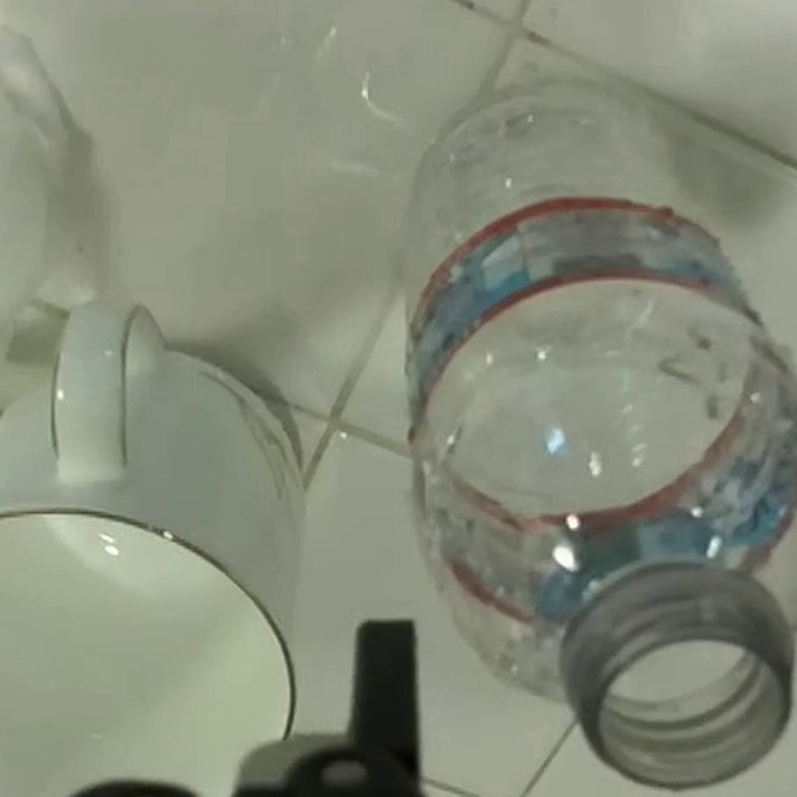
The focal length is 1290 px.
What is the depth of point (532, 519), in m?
0.178
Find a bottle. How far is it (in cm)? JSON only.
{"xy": [625, 500], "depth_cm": 17.1}
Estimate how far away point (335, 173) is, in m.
0.315
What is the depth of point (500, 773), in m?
0.424
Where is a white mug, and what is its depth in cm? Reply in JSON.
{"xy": [85, 611], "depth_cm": 30.4}
